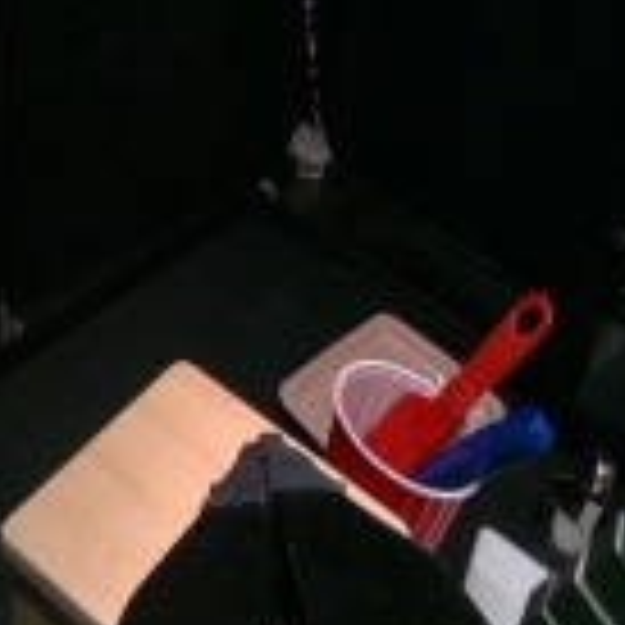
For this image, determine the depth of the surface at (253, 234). about 76.3 centimeters
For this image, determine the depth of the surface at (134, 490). about 31.6 centimeters
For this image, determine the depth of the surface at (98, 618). about 26.6 centimeters
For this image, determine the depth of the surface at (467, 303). about 79.5 centimeters
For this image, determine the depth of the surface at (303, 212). about 80.7 centimeters
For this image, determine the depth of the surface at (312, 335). about 66.6 centimeters
